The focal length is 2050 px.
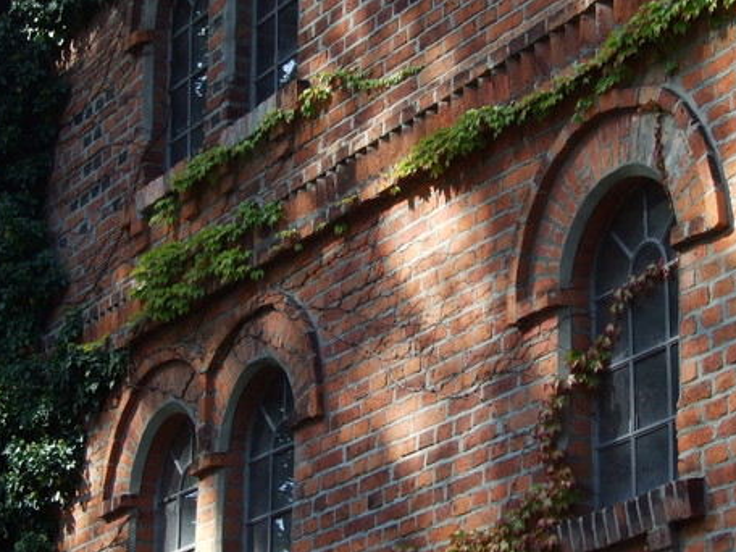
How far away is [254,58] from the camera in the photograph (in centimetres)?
1292

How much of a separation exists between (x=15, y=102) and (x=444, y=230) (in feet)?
18.8

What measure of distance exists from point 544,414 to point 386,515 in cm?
135

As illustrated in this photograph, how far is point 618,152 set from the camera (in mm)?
9126

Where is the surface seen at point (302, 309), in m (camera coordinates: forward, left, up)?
(11.37, 0.36, -0.18)

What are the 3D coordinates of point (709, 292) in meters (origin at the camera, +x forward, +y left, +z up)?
(8.39, -1.40, -0.07)

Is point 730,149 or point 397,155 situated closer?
point 730,149

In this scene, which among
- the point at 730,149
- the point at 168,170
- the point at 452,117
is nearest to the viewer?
the point at 730,149

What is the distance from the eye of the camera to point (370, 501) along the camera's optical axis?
10373 mm

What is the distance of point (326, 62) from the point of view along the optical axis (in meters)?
11.8

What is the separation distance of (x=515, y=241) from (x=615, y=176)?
27.6 inches

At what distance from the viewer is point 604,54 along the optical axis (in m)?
9.18

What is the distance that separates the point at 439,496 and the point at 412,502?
0.23 m

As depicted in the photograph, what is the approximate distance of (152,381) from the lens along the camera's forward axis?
42.1 feet

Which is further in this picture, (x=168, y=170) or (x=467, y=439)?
(x=168, y=170)

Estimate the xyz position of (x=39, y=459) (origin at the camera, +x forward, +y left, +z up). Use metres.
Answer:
(13.50, 2.15, -1.20)

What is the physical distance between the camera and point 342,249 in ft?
36.4

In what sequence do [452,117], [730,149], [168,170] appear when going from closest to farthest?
[730,149] < [452,117] < [168,170]

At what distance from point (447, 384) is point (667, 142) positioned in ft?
6.12

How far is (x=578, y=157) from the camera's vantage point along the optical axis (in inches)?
371

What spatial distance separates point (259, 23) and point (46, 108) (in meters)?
2.71

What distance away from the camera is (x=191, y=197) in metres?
12.8

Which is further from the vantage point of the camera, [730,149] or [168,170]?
[168,170]
